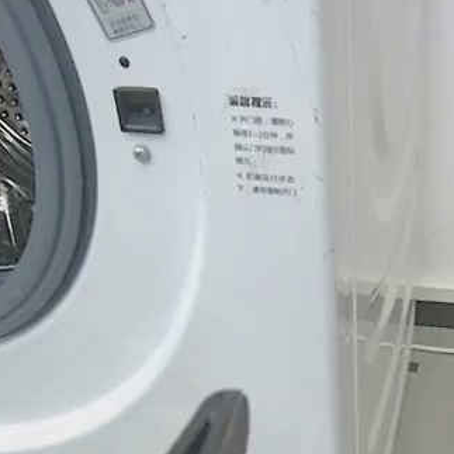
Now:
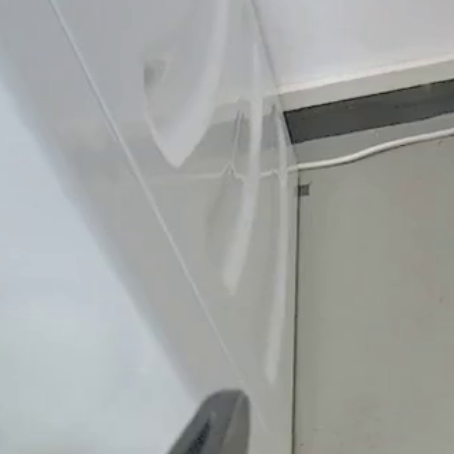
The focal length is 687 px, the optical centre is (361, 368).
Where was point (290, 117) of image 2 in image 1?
[419, 305]
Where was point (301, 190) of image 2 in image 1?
[412, 366]
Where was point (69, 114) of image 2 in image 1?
[345, 342]
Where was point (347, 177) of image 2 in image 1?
[452, 366]
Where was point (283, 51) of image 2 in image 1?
[430, 257]
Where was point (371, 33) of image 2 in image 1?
out of view
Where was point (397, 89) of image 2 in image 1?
out of view
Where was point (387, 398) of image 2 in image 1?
out of view
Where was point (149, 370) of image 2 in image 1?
out of view
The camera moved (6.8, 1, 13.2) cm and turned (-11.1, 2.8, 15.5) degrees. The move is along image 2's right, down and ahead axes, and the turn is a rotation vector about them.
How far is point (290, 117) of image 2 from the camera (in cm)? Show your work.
In image 1: (419, 305)
Lens distortion: small
Without the rotation = (419, 305) rotated by (11.1, -2.8, -15.5) degrees = (349, 159)
Disparity in x = 349 - 290 = 59 px
Pixels from centre = 349 - 361 = -12 px
Depth = (focal length * move right - pixels from centre * move ahead) / disparity = (687 * 6.8 - (-12) * 13.2) / 59 = (4671.6 - (-158.4)) / 59 = 4830 / 59 = 81.9 cm
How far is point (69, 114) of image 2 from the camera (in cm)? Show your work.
In image 1: (345, 342)
Lens distortion: small
Without the rotation = (345, 342) rotated by (11.1, -2.8, -15.5) degrees = (286, 217)
Disparity in x = 286 - 69 = 217 px
Pixels from centre = 286 - 361 = -75 px
Depth = (focal length * move right - pixels from centre * move ahead) / disparity = (687 * 6.8 - (-75) * 13.2) / 217 = (4671.6 - (-990)) / 217 = 5661.6 / 217 = 26.1 cm
